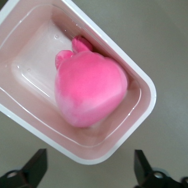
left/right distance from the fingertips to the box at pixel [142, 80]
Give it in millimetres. Roughly 95 millimetres to the right for the box at pixel [142, 80].
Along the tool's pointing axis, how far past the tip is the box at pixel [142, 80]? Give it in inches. The box at pixel [142, 80]: 6.7 inches.
